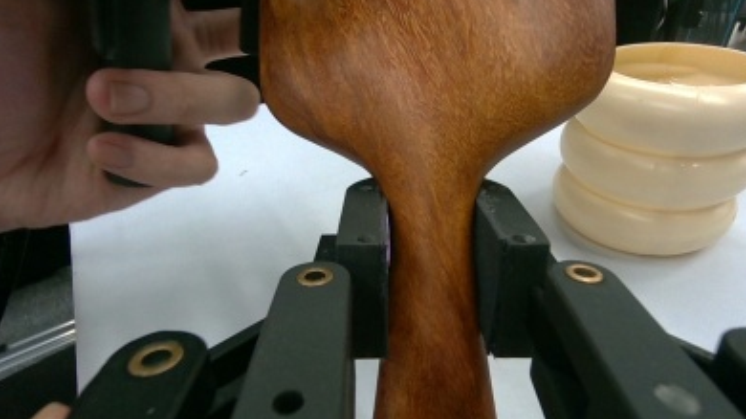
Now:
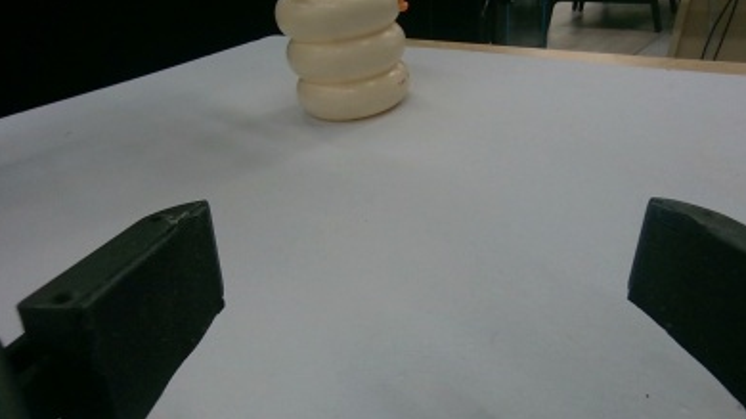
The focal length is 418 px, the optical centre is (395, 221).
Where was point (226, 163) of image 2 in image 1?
hidden
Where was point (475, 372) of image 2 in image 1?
out of view
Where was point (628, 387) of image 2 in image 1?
out of view
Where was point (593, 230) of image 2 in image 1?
out of view
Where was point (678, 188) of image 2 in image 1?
out of view
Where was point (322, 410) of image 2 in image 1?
out of view
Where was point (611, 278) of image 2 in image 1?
out of view
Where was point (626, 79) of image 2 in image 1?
out of view
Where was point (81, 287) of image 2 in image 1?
on the gripper
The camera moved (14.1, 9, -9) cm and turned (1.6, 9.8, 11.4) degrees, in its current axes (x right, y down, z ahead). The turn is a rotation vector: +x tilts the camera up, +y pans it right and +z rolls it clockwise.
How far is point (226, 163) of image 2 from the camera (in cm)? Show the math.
Match in image 1: hidden, so can't triangulate
Estimated depth: about 32.1 cm
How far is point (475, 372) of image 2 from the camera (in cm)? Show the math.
Match in image 1: out of view, so can't triangulate
Estimated depth: about 14.9 cm
